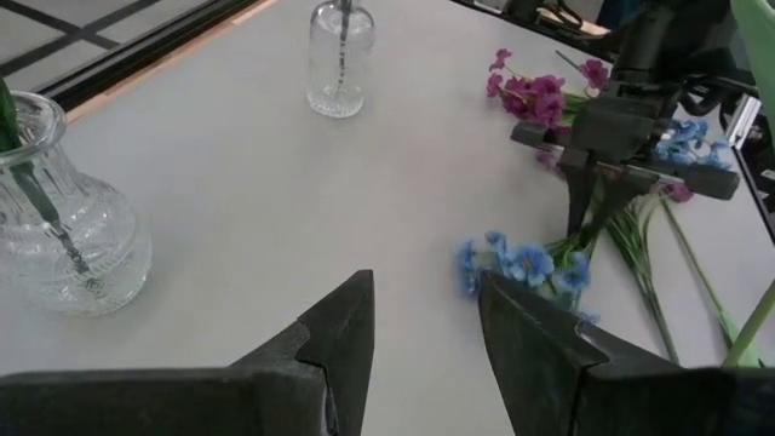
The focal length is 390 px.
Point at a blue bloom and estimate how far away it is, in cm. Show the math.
Location: (530, 268)
Edges: (510, 266), (554, 266)
Apparent size = 554 - 510 = 44 px
Real size ≈ 3.4 cm
Depth = focal length · real size / apparent size = 390 · 3.4 / 44 = 30.1 cm
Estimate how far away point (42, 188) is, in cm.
17.5
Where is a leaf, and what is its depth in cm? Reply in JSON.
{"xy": [728, 328], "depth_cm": 36.6}
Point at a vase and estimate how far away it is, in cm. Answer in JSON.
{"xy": [74, 231], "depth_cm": 19.9}
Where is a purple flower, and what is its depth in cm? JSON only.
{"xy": [501, 55], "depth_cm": 52.0}
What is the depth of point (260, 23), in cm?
52.0
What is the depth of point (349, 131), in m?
0.426
